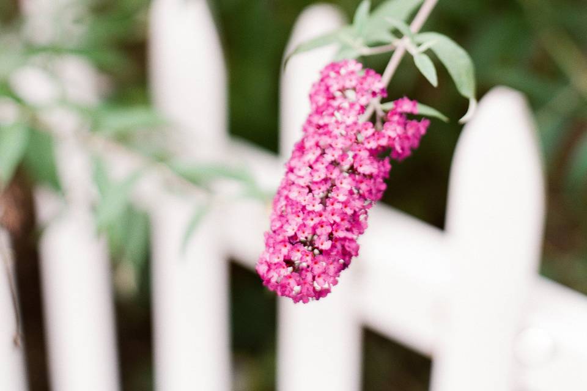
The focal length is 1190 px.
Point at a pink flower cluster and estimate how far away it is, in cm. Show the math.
Pixel: (333, 181)
Opposite edges: (287, 295), (375, 73)
Apparent size = √((375 - 287)² + (295 - 73)²) = 239 px
Actual size ≈ 12.0 cm
Depth = focal length × actual size / apparent size = 1190 × 12.0 / 239 = 59.7 cm
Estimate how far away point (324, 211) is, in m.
0.589
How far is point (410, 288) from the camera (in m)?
0.842
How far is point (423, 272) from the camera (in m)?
0.836
